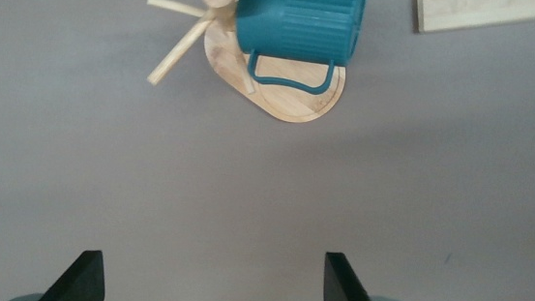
What is the forward (approach-axis) distance from the jaw tips to the teal cup @ <302, 15>? Answer: 152 millimetres or so.
The teal cup @ <302, 15>, left or right of the fingertips, and how much? Answer: 63 millimetres right.
Teleop question: on the wrist feed, do I drive up or down to aim at the teal cup @ <302, 15>? Answer: Head up to aim at the teal cup @ <302, 15>.
